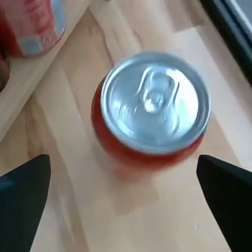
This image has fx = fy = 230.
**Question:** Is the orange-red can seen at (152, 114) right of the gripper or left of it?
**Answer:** Right.

